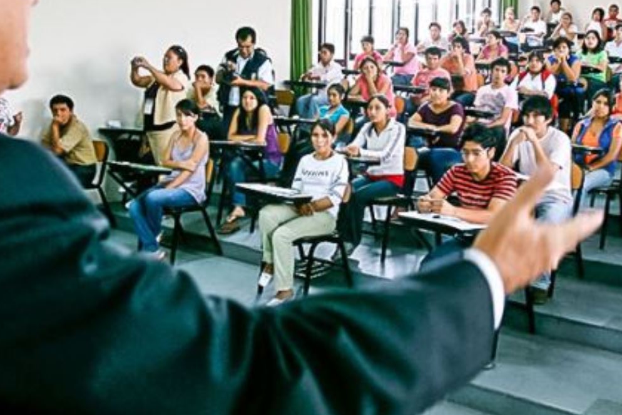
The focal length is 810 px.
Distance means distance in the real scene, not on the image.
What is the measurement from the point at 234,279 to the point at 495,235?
5073mm

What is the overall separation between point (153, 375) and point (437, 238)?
14.6 ft

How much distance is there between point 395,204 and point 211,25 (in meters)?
3.82

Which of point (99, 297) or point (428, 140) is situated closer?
point (99, 297)

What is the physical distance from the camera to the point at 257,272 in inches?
229

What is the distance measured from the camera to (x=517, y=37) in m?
11.4

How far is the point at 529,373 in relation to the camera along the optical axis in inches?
165

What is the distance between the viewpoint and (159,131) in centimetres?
702

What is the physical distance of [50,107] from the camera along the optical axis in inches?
264

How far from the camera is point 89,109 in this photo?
7.43 meters

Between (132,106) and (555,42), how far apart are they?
4380 mm

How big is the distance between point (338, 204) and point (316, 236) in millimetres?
313

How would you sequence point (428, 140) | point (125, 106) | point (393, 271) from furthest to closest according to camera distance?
point (125, 106), point (428, 140), point (393, 271)

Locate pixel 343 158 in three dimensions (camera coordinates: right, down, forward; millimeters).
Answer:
(221, -330, 5411)

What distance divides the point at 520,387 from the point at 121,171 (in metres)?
3.80

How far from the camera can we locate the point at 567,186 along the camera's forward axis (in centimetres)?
493

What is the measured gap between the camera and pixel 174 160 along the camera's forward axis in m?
6.15

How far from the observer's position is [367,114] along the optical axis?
604 cm

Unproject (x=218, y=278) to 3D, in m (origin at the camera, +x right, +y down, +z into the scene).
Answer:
(-0.64, 0.49, 5.67)

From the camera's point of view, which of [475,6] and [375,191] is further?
[475,6]

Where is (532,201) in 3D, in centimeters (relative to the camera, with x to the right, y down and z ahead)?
(19, -1, 70)

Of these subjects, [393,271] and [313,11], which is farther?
[313,11]

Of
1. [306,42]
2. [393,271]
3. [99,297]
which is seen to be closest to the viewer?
[99,297]
